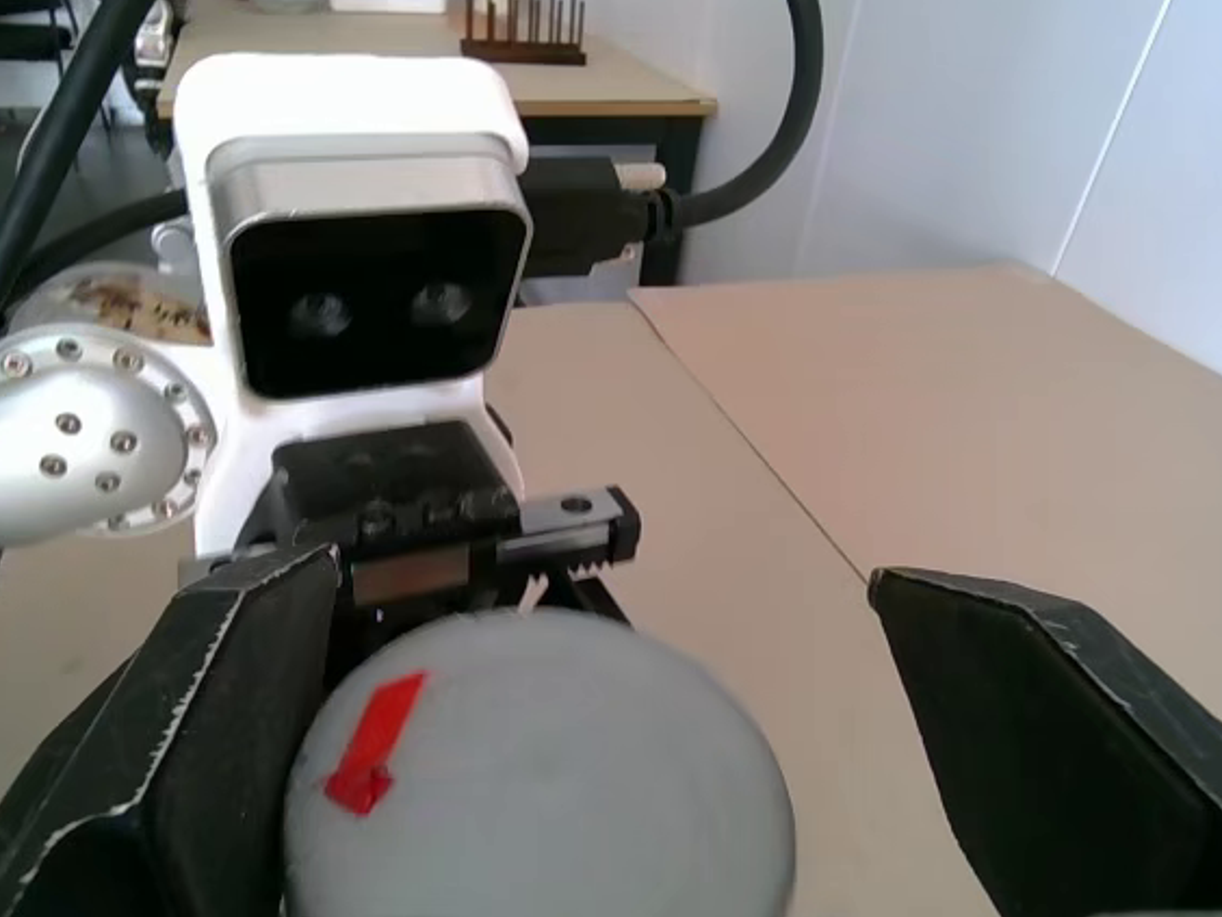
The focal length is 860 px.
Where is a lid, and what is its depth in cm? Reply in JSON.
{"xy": [529, 768], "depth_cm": 7.9}
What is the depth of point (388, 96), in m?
0.118
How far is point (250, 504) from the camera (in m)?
0.149
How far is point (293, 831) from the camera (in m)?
0.074
